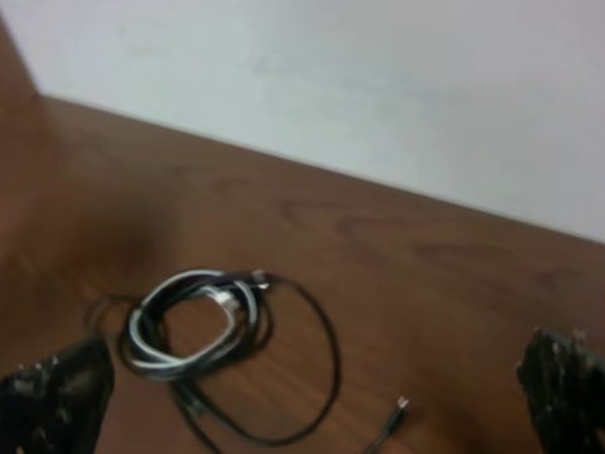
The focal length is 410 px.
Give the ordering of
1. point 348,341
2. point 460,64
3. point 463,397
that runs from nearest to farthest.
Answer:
1. point 463,397
2. point 348,341
3. point 460,64

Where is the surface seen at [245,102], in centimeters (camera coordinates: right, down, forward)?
(-8.8, -19.2, 63.1)

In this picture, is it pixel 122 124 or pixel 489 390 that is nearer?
pixel 489 390

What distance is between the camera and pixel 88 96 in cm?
83.3

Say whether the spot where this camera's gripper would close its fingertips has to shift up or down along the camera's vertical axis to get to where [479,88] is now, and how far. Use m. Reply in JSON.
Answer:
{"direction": "up", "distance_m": 0.189}

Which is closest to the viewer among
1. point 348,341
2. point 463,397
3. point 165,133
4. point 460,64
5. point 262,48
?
point 463,397

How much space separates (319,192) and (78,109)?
58.3 centimetres

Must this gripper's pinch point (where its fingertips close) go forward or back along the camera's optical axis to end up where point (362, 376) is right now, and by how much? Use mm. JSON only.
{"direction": "forward", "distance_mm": 284}

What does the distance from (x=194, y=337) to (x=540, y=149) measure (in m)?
0.434

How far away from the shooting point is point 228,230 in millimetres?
540

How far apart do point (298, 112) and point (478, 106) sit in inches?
9.72

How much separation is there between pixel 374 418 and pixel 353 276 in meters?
0.159

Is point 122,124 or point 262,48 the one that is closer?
point 262,48

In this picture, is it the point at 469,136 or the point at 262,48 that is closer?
the point at 469,136

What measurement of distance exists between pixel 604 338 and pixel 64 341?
0.542 m

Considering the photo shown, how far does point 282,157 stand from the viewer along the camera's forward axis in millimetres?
662

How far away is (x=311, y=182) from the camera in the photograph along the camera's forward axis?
0.608m

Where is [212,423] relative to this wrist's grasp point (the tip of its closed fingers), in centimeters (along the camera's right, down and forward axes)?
(-8.0, 13.6, 26.1)

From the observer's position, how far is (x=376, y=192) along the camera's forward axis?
1.905ft

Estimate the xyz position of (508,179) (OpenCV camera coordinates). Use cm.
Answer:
(25.5, -5.9, 50.0)

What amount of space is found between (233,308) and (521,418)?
0.936 feet

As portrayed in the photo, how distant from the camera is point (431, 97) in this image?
1.588 feet

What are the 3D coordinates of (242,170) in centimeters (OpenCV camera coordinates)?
(-9.3, -8.8, 63.9)

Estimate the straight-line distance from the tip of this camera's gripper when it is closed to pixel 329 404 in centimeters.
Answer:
29.3

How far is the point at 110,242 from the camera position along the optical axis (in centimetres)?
53.6

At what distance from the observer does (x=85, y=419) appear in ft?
0.281

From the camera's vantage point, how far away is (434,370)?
0.378 metres
